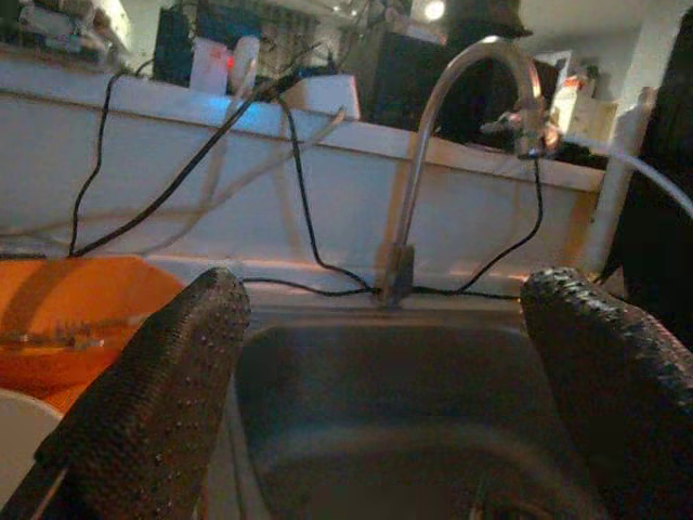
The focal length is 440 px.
Measure the straight-line distance from the spot at x=652, y=428 to the faucet @ x=423, y=139.
a. 10 in
b. 20 in
b.
how much behind the spot at x=273, y=91 is the spot at x=365, y=17
a. 21 in
b. 10 in
b.
How far is it from the spot at x=86, y=44 over to the spot at x=273, y=91?
a. 8 in
b. 4 in
a.
The spot at x=515, y=20 is less than 50 in from camera, true?
a. Yes
b. No
a.
